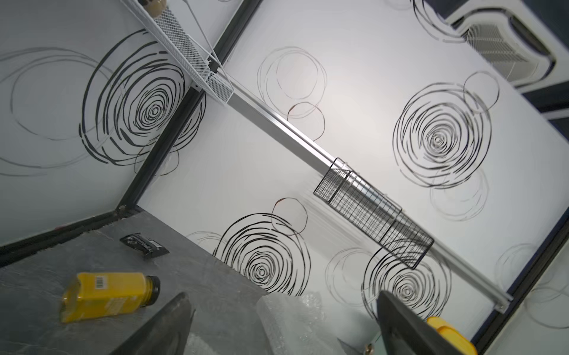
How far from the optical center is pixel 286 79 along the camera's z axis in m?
0.56

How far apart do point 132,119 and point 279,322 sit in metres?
0.54

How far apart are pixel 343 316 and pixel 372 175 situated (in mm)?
437

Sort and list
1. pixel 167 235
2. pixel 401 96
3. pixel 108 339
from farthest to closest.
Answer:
pixel 401 96 → pixel 167 235 → pixel 108 339

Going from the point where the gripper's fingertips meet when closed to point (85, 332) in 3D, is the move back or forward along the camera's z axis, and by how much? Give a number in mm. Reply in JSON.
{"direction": "forward", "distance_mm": 140}

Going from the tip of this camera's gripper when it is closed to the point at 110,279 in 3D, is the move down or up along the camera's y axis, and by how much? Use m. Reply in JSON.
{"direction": "down", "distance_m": 0.073}

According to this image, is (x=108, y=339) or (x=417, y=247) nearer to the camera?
(x=108, y=339)

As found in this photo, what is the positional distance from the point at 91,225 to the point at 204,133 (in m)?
0.32

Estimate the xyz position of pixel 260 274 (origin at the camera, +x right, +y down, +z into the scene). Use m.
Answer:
(-0.069, 0.275, 0.614)

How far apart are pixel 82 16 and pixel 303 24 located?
0.47 meters

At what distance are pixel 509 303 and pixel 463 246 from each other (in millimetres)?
237

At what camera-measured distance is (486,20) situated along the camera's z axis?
0.53m

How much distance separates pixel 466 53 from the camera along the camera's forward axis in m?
0.57

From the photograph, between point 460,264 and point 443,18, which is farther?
point 460,264

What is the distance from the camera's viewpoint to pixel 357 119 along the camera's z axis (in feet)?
1.90

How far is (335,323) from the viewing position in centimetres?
63.9

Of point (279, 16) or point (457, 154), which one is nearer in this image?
point (279, 16)

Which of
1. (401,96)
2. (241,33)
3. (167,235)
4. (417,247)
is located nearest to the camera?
(167,235)

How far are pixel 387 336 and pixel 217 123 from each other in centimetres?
59.1

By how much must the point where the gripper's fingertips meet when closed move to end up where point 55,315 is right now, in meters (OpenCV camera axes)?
(-0.266, 0.099, 0.136)

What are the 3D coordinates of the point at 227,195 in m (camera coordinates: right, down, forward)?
(-0.165, 0.046, 0.597)

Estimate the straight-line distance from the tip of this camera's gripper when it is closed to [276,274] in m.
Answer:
0.58

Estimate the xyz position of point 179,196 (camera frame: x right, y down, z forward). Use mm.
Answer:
(-305, 49, 586)

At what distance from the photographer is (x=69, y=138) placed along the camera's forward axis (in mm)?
329

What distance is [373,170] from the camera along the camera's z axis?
60.0cm

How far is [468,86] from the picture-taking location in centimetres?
58.2

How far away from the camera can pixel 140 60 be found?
0.37m
